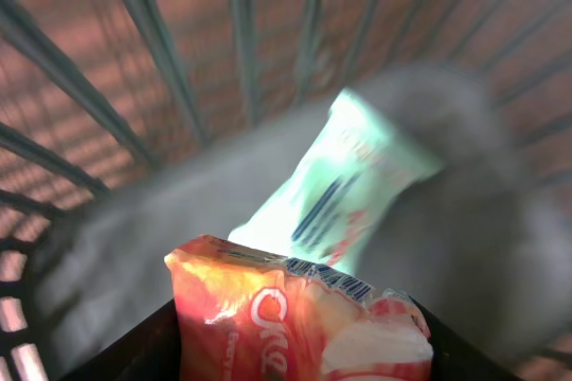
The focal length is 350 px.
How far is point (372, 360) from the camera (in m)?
0.066
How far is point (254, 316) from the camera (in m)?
0.074
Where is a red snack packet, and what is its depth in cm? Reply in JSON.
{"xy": [283, 321], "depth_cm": 7.3}
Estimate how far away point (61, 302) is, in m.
0.224
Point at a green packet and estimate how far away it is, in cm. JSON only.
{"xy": [314, 223], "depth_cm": 22.5}
